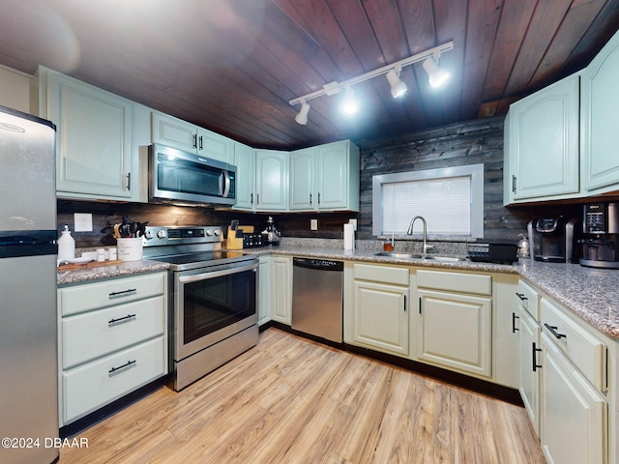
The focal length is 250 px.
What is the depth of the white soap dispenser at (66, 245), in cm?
164.5
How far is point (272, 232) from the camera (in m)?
3.201
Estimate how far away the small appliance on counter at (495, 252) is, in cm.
169.5
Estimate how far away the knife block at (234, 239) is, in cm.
276.8
